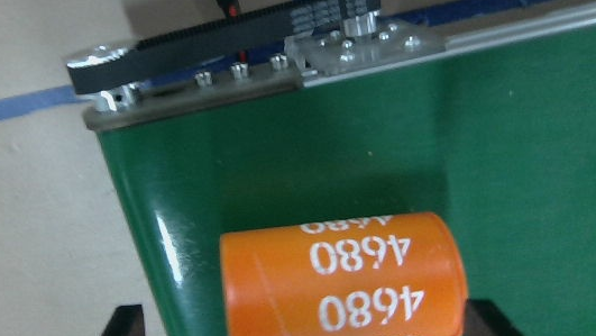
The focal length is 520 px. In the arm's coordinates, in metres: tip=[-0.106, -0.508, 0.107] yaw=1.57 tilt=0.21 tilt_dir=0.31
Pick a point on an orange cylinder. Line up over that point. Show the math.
Orange cylinder: at (331, 288)
Spot straight below the gripper: (291, 276)
Gap right in the picture ≈ 0.014 m
Gap up in the picture ≈ -0.005 m
Picture right, in the arm's axes = (cos(yaw), sin(yaw)) = (cos(1.57), sin(1.57)) = (0.001, 1.000)
Picture up, in the arm's axes = (-sin(yaw), cos(yaw)) = (-1.000, 0.001)
Move = gap right × picture right + gap up × picture up = 0.014 × (0.001, 1.000) + (-0.005) × (-1.000, 0.001) = (0.005, 0.014) m
Target = tip + move = (-0.106, -0.508) + (0.005, 0.014) = (-0.101, -0.494) m
Distance to move = √(0.005² + 0.014²) = 0.015 m
Already lined up (within 0.02 m)? 0.015 < 0.02, so yes
